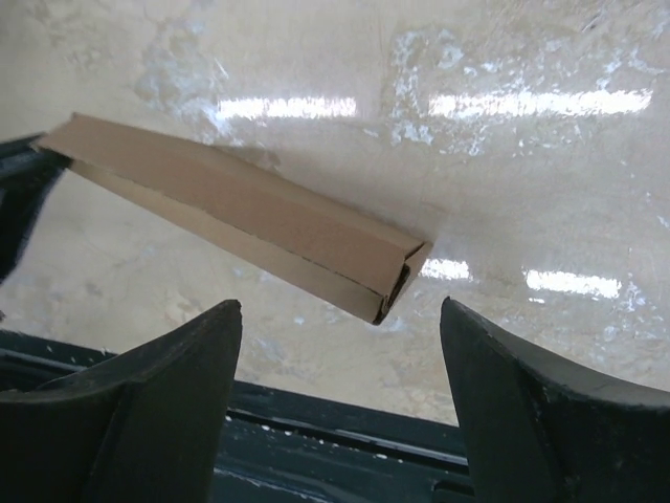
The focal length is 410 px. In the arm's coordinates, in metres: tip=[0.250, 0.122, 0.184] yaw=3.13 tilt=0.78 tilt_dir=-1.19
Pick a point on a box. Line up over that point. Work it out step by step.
Box: at (345, 257)
Where the gripper would land: (360, 291)
Error right in the picture ≈ -0.008 m
Error up in the picture ≈ 0.013 m
Picture right, in the arm's axes = (cos(yaw), sin(yaw)) = (cos(3.13), sin(3.13)) = (-1.000, 0.012)
Picture up, in the arm's axes = (-sin(yaw), cos(yaw)) = (-0.012, -1.000)
Move = error right · picture right + error up · picture up = -0.008 · (-1.000, 0.012) + 0.013 · (-0.012, -1.000) = (0.008, -0.013) m
Goal = tip + move = (0.250, 0.122) + (0.008, -0.013) = (0.258, 0.109) m
Distance to move = √(0.008² + (-0.013)²) = 0.015 m
Already lined up (within 0.02 m)? 0.015 < 0.02, so yes
